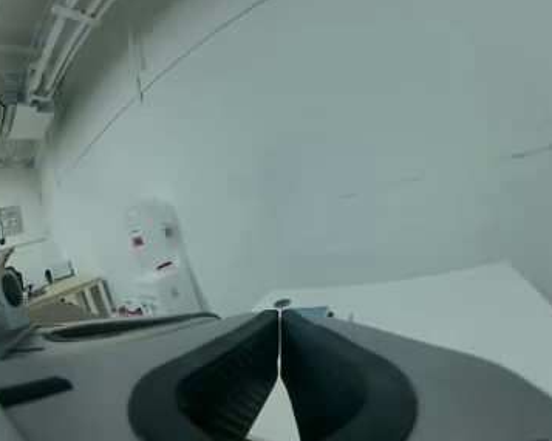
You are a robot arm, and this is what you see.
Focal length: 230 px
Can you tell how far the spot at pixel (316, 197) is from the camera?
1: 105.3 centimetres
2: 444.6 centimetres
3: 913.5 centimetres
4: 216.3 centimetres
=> 1
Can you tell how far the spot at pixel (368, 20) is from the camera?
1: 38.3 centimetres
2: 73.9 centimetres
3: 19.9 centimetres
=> 2
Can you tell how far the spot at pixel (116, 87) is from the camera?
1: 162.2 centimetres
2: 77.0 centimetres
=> 1
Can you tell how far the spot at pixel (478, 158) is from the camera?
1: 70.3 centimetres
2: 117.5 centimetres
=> 1
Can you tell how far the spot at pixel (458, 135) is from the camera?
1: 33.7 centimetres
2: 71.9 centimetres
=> 2
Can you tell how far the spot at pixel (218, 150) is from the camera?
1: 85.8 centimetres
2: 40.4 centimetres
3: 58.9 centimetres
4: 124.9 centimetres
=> 4
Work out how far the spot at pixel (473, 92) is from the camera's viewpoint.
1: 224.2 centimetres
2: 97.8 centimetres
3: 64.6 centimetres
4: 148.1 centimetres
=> 3
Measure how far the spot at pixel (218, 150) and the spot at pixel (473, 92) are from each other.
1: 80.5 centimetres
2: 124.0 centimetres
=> 2
